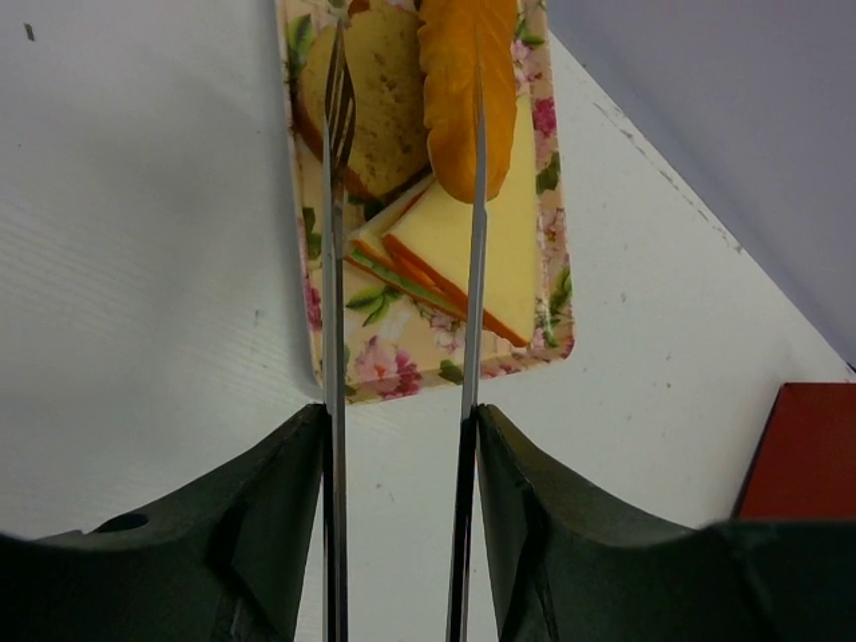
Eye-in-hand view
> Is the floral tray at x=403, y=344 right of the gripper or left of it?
left
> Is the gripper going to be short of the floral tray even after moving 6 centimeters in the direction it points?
yes
